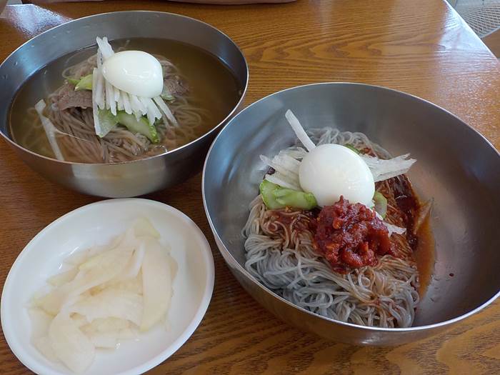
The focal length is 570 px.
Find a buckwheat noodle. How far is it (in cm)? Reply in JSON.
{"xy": [315, 273], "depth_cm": 38.4}
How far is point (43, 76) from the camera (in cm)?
49.8
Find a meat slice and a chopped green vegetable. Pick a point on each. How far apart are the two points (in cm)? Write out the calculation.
Meat slice: pixel (73, 98), depth ≈ 45.8 cm
Chopped green vegetable: pixel (285, 197), depth ≈ 40.6 cm
Difference in the image plane ≈ 18.4 cm
Depth difference = 45.8 − 40.6 = 5.2 cm
Distance = √(difference in the image plane² + depth difference²) = √(18.4² + 5.2²) = 19.1 cm
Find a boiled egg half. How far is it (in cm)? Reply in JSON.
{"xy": [336, 176], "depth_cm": 39.1}
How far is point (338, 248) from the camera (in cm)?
36.6
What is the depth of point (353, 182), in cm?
39.0
